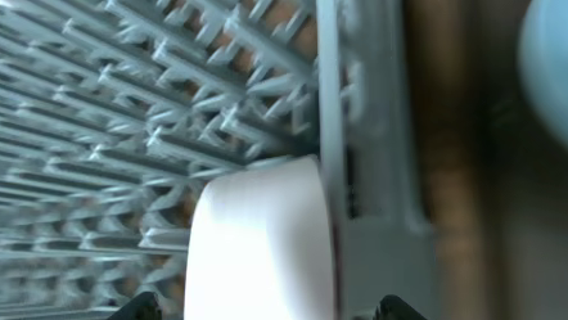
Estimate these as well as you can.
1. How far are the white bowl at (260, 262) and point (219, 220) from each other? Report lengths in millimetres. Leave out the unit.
23
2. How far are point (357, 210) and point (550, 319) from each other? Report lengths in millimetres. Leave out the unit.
105
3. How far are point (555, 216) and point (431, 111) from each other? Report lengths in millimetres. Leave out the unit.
78
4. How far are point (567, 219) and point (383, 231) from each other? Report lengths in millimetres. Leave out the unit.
88
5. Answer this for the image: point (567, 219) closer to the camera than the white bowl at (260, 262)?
no
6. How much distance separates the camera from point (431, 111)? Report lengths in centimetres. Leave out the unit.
23.1
